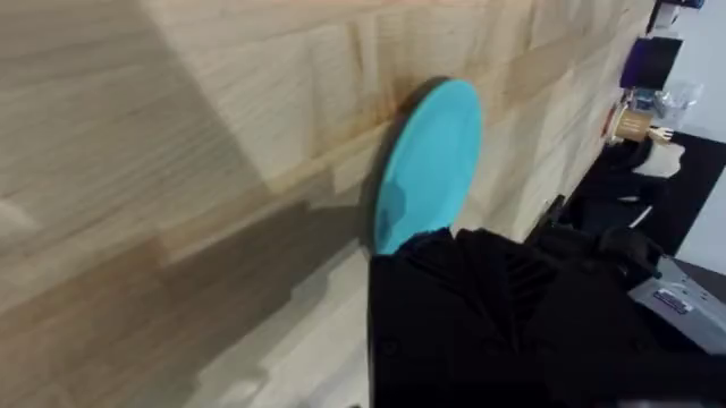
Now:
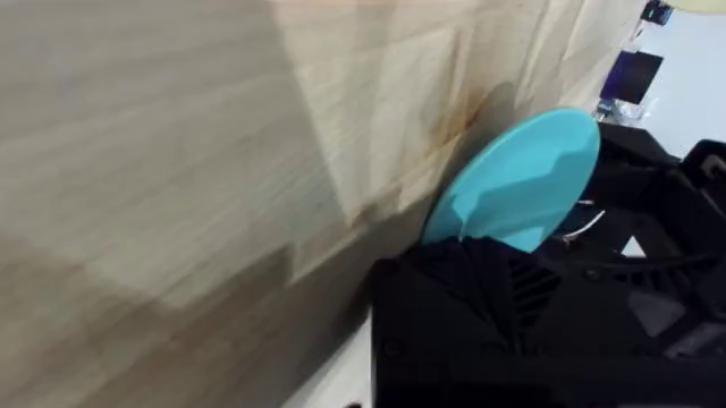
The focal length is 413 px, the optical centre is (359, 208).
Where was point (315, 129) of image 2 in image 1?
[206, 106]
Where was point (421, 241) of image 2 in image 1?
[360, 211]
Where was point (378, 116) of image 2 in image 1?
[276, 97]
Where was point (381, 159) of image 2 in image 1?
[293, 135]
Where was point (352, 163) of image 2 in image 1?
[258, 137]
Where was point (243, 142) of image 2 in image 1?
[134, 113]
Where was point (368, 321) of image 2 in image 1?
[330, 290]
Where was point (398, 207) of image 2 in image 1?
[333, 181]
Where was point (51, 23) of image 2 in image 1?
out of view
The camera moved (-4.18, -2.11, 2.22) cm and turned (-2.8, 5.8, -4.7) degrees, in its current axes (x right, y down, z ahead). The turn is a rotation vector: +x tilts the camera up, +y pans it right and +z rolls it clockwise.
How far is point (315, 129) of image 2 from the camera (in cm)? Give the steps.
Same point in image 1: (206, 106)
Lens distortion: small
Corrected for the turn = (206, 106) rotated by (2.8, -5.8, 4.7) degrees = (164, 65)
Disparity in x = 164 - 315 = -151 px
Pixels from centre = 164 - 359 = -195 px
Depth = (focal length · move right - pixels from centre · move ahead) / disparity = (413 · (-4.18) - (-195) · 2.22) / (-151) = (-1726.34 - (-432.9)) / (-151) = -1293.44 / (-151) = 8.6 cm
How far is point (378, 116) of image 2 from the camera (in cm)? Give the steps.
Same point in image 1: (276, 97)
Lens distortion: small
Corrected for the turn = (276, 97) rotated by (2.8, -5.8, 4.7) degrees = (241, 63)
Disparity in x = 241 - 378 = -137 px
Pixels from centre = 241 - 359 = -118 px
Depth = (focal length · move right - pixels from centre · move ahead) / disparity = (413 · (-4.18) - (-118) · 2.22) / (-137) = (-1726.34 - (-261.96)) / (-137) = -1464.38 / (-137) = 10.7 cm
